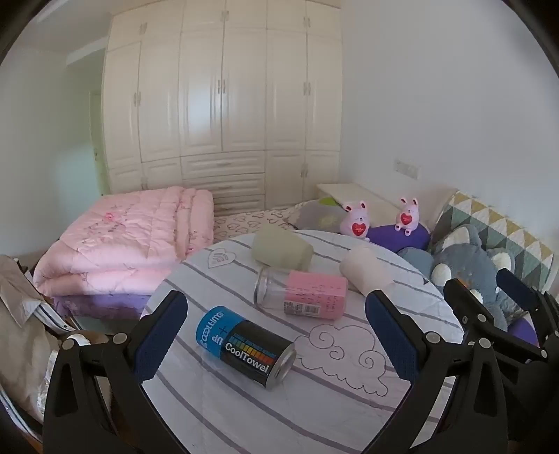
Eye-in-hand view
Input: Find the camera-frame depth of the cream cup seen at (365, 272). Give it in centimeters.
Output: 33.5 centimetres.
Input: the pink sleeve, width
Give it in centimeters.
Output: 6.5 centimetres.
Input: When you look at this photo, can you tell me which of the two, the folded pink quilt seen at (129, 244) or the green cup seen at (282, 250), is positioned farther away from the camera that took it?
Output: The folded pink quilt.
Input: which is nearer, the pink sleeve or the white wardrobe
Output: The pink sleeve.
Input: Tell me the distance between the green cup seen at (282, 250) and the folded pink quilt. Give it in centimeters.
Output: 72.0 centimetres.
